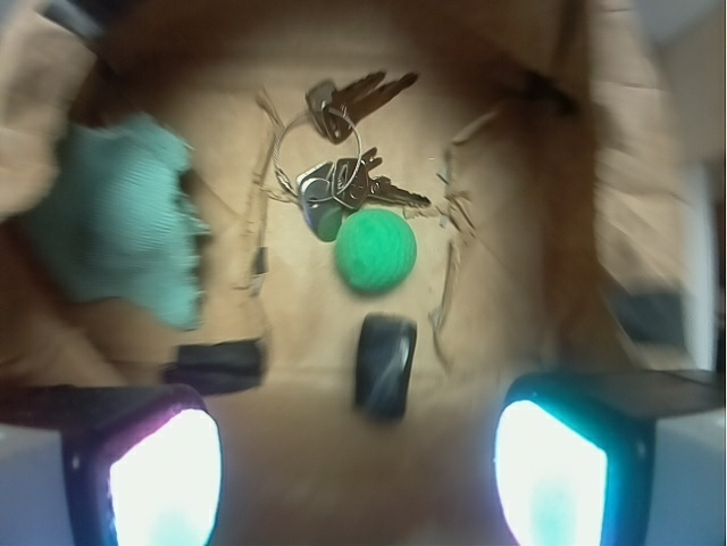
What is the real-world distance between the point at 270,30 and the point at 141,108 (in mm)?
84

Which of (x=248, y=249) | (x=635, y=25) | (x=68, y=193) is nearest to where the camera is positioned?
(x=635, y=25)

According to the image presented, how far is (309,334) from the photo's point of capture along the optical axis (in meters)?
0.202

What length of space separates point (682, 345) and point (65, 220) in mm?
233

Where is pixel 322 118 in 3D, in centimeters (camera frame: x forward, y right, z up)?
(20.5, -1.3, 8.8)

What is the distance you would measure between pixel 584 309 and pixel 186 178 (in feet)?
0.721

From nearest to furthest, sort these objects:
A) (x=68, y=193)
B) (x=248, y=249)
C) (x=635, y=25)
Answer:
(x=635, y=25)
(x=68, y=193)
(x=248, y=249)

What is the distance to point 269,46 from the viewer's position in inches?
7.98

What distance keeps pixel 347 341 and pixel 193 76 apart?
6.67 inches

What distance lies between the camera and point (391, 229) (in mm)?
172

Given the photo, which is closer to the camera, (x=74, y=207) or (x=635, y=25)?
(x=635, y=25)

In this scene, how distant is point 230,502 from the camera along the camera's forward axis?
0.192 metres

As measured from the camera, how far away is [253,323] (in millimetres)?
198

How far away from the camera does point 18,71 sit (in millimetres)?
105

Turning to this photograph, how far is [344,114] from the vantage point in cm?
20.7

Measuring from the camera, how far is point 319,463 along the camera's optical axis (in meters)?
0.198

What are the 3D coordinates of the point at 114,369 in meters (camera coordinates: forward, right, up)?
(0.193, -0.123, -0.048)

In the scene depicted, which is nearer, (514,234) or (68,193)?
(68,193)

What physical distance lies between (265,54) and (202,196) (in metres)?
0.087

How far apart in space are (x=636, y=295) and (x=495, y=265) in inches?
4.05

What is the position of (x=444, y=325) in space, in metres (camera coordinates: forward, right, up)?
(0.206, 0.055, -0.026)

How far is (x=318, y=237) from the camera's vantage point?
0.669 feet

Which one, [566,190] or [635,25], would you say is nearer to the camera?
[635,25]
